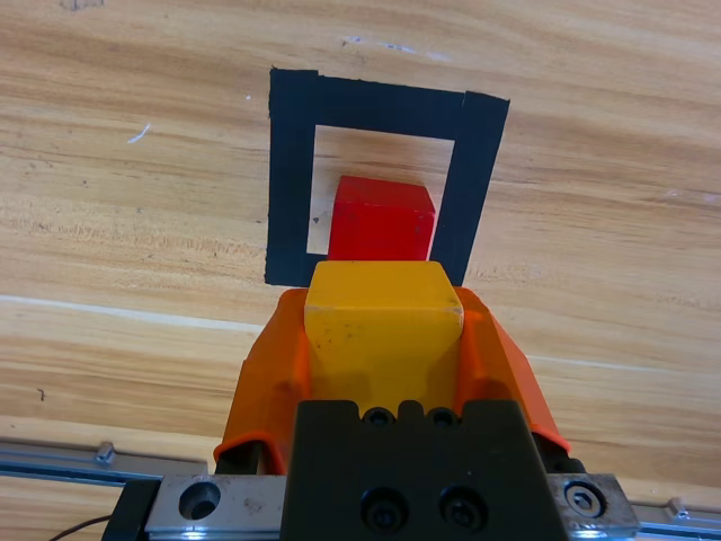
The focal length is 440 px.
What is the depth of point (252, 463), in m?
0.087
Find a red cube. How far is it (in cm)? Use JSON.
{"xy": [384, 219], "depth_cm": 17.3}
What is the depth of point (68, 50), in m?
0.183
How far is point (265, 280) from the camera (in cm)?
23.1
